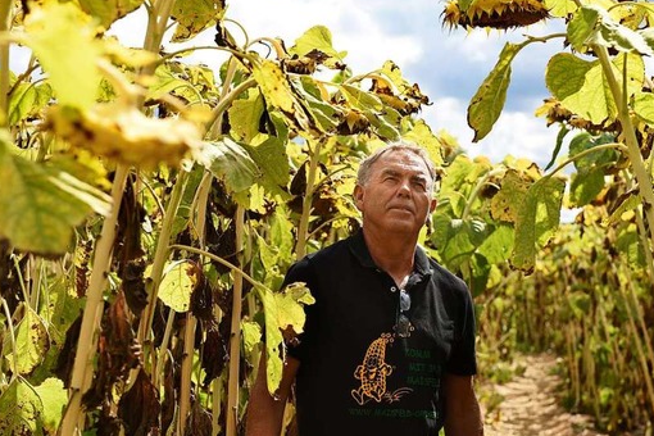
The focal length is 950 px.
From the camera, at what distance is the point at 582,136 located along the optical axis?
3.38 meters

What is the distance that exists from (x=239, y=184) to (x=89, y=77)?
99cm

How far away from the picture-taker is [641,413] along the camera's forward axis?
7.15 m

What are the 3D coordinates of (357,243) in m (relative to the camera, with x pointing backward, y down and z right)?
(-2.22, 0.06, 0.07)

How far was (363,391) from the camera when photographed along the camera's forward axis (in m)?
2.03

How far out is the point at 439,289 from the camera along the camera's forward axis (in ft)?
7.34

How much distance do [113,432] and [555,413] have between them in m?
7.55

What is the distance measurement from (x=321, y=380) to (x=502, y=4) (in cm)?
91

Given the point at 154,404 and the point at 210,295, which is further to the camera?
the point at 210,295

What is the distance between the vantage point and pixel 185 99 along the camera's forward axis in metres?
2.06

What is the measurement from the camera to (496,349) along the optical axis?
35.5ft

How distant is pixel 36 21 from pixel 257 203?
1.69m

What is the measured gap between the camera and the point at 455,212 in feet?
11.5

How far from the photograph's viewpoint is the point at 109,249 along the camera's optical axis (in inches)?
49.2

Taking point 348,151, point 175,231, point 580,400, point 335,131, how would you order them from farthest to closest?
1. point 580,400
2. point 348,151
3. point 175,231
4. point 335,131

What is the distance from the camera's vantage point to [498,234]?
11.4 ft

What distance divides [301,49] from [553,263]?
7.86 metres

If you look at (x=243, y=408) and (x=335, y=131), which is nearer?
(x=335, y=131)

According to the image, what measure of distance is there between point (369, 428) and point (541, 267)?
727 cm

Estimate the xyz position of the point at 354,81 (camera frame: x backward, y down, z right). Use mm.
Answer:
(-2264, -325, 66)

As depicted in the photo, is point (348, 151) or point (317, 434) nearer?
point (317, 434)

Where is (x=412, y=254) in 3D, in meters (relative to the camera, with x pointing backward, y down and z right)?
(-2.24, 0.09, 0.20)

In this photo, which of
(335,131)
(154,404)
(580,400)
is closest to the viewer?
(154,404)
